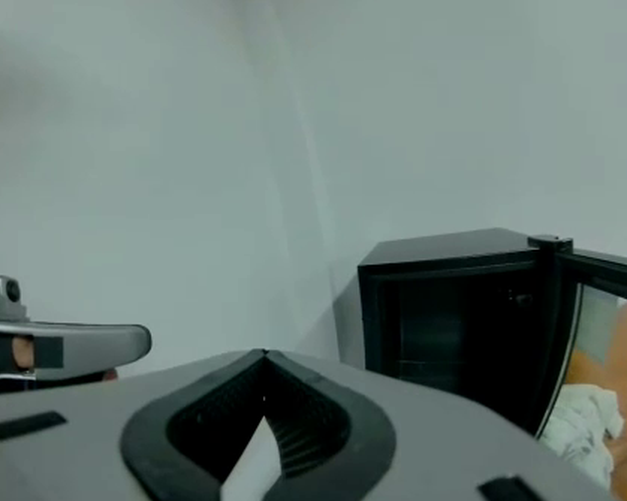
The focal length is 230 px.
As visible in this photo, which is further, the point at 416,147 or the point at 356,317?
the point at 356,317

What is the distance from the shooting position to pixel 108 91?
290mm

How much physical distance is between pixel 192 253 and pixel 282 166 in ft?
1.55

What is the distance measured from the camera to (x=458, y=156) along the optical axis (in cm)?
61.8

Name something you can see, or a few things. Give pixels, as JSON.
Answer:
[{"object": "fridge", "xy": [457, 317]}]

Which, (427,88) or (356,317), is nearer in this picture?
(427,88)

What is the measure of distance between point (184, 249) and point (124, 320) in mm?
207

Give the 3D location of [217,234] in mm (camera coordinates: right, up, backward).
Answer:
(-254, 44, -564)

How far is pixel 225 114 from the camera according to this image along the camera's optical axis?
0.62m

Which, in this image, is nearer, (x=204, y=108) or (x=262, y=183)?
(x=204, y=108)

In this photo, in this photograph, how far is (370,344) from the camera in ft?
1.52

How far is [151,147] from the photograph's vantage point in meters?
0.40

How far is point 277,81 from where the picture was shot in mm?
735

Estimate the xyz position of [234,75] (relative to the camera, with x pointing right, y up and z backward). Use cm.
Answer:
(-26.7, 64.8, -66.6)

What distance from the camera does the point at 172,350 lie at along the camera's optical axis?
1.334ft

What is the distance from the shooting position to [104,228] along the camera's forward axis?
0.30 meters

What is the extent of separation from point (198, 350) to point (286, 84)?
0.92 metres

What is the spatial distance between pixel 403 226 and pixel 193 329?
67.8 cm
